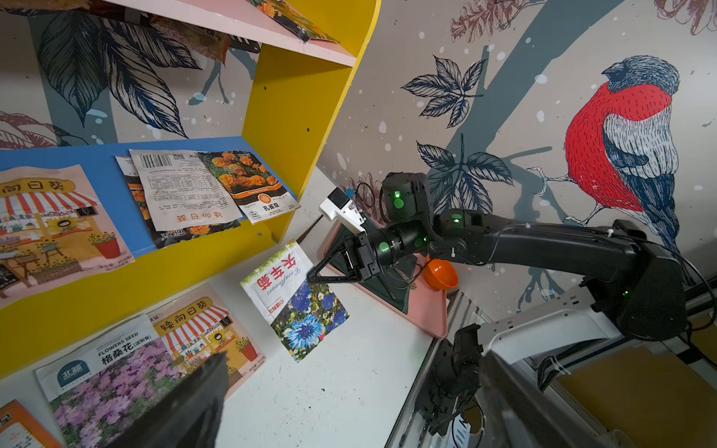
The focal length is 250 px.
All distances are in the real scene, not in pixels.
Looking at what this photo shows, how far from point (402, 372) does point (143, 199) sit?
0.55 m

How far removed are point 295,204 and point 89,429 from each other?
1.246ft

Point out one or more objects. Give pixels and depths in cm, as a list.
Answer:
- seed bag (295,302): 39.5 cm

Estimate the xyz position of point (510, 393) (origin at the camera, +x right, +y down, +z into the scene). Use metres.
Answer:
(0.046, 0.048, 0.079)

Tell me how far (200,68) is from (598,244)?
787mm

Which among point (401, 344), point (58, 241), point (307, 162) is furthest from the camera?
point (401, 344)

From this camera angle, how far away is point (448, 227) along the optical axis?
0.38m

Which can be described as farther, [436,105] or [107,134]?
[436,105]

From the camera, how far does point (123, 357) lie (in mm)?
341

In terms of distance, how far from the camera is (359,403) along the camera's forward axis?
1.525ft

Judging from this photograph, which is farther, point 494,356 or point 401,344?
point 401,344

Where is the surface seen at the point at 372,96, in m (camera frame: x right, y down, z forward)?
(0.043, -0.383, 0.808)

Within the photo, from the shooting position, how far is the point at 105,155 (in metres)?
0.37

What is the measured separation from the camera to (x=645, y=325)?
0.31m

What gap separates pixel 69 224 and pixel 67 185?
65 millimetres

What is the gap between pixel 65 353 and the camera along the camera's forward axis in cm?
32.2

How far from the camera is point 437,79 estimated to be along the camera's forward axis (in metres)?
0.69

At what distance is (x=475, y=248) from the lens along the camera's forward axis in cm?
36.4
